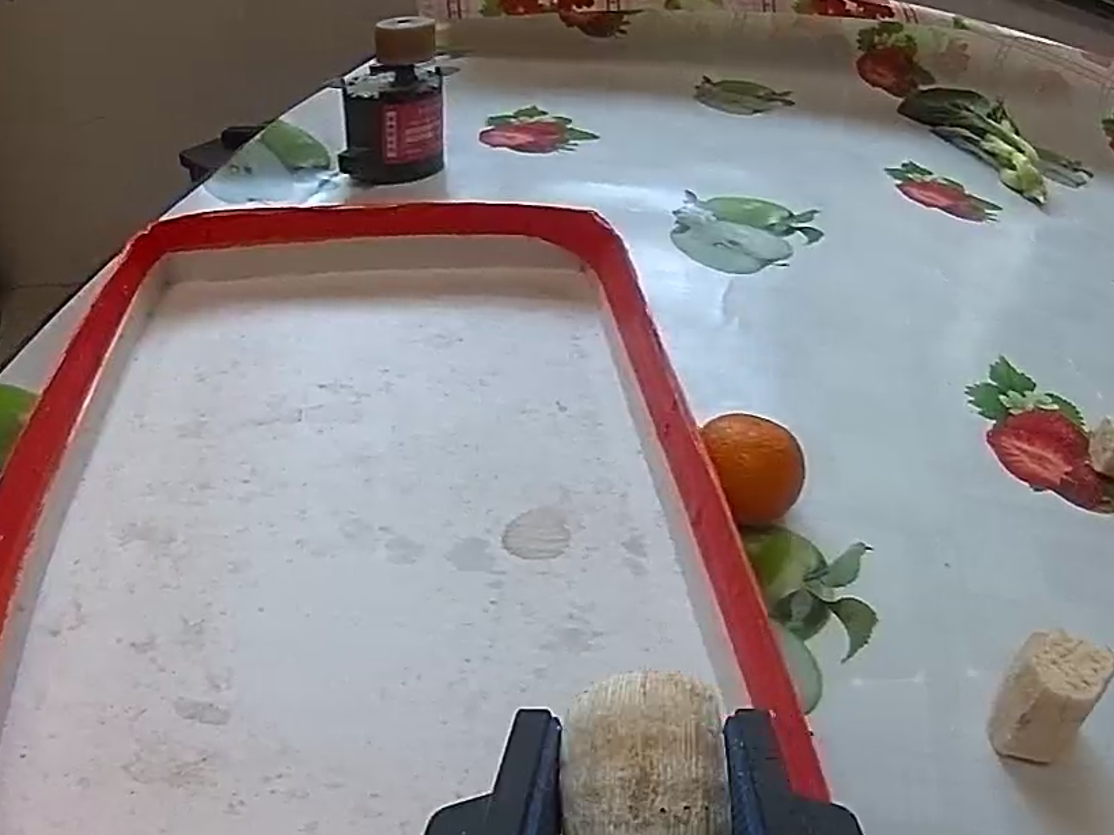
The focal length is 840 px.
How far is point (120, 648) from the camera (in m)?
0.198
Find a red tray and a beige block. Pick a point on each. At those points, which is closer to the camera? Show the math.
Red tray: at (669, 387), depth ≈ 26.9 cm
Beige block: at (645, 774), depth ≈ 10.7 cm
Comparison: 10.7 < 26.9
Closer to the camera: beige block
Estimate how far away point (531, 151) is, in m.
0.473
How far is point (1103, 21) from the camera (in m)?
1.151
